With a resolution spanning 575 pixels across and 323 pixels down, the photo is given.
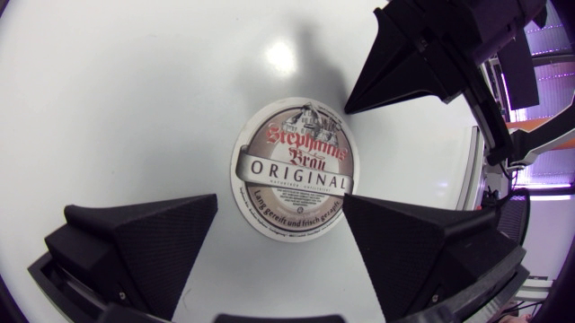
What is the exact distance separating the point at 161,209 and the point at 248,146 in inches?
2.81

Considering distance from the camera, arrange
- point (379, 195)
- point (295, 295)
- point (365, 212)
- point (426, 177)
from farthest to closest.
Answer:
point (426, 177) → point (379, 195) → point (295, 295) → point (365, 212)

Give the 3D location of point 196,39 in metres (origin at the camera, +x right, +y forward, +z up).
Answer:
(-0.054, 0.115, 0.070)

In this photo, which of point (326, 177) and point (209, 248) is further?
point (326, 177)

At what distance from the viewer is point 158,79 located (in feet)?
0.345

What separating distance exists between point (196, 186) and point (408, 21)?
0.525ft

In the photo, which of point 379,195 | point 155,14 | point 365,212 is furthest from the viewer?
point 379,195

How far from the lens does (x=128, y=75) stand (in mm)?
97

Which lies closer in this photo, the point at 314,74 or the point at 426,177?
the point at 314,74

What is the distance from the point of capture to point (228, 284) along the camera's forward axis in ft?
0.372

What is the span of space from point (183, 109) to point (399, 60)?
0.134 meters

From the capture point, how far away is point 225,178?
0.391ft

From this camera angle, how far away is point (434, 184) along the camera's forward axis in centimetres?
21.7

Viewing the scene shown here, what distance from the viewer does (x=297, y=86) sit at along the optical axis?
0.462ft

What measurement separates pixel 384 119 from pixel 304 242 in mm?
131

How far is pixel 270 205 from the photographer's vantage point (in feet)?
0.419

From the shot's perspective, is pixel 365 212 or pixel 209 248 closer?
pixel 365 212

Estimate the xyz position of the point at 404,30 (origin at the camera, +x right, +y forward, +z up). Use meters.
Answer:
(0.074, 0.089, 0.067)

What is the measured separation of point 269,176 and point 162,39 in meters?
0.117

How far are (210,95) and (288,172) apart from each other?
7.0 centimetres

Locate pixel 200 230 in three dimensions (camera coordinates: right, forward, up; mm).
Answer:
(-37, 88, -41)

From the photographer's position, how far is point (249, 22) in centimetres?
12.9

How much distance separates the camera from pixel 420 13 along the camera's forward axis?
0.076 meters
